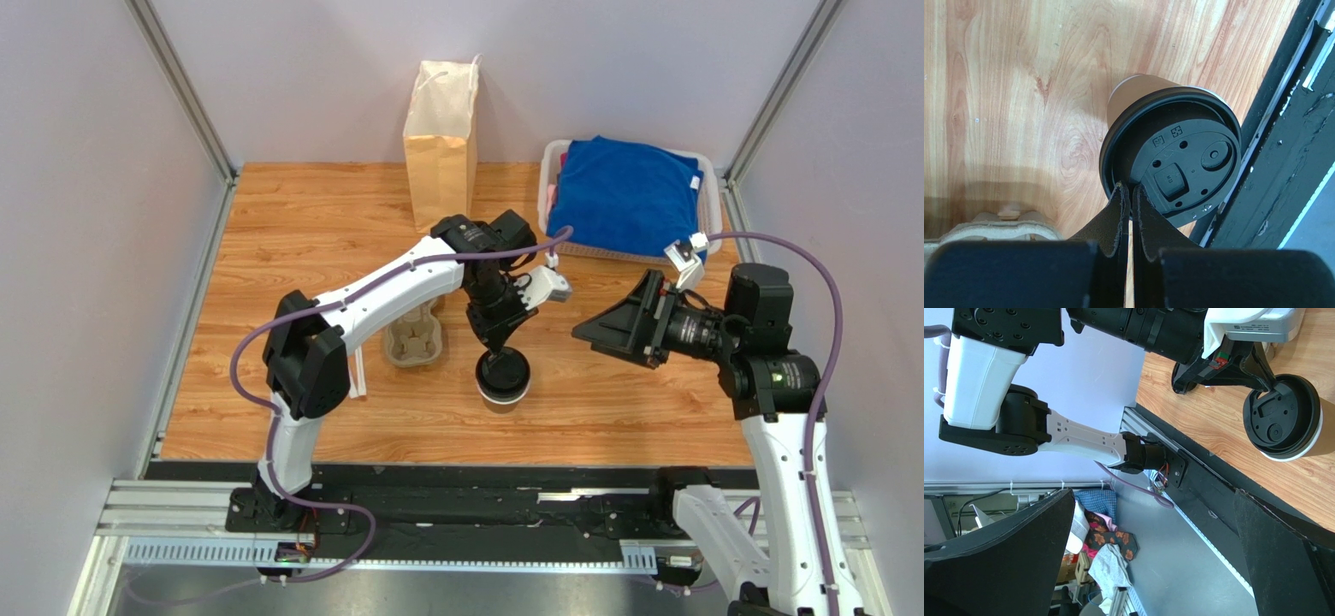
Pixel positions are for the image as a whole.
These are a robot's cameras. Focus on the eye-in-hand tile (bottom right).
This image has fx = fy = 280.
[INFO] L/R of the cup seen at (1295,420) w.r.t. gripper: right
[INFO] the cup seen at (1295,420) forward distance from tips along the approach axis: 123 millimetres
